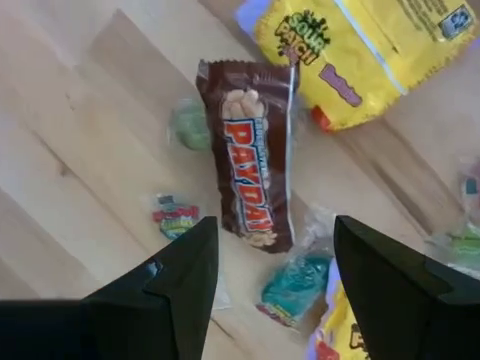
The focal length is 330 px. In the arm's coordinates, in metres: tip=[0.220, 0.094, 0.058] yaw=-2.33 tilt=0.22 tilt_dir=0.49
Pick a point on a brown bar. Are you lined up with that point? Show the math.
Brown bar: pixel (247, 155)
Where the gripper would land: (301, 179)
Error right in the picture ≈ -0.021 m
Error up in the picture ≈ 0.019 m
Picture right, in the arm's axes = (cos(yaw), sin(yaw)) = (cos(-2.33), sin(-2.33)) = (-0.688, -0.725)
Picture up, in the arm's axes = (-sin(yaw), cos(yaw)) = (0.725, -0.688)
Move = error right × picture right + error up × picture up = -0.021 × (-0.688, -0.725) + 0.019 × (0.725, -0.688) = (0.028, 0.002) m
Goal = tip + move = (0.220, 0.094) + (0.028, 0.002) = (0.248, 0.096) m
Length of the move = √(0.028² + 0.002²) = 0.028 m
Lined up (within 0.02 m)? 0.028 ≥ 0.02, so no
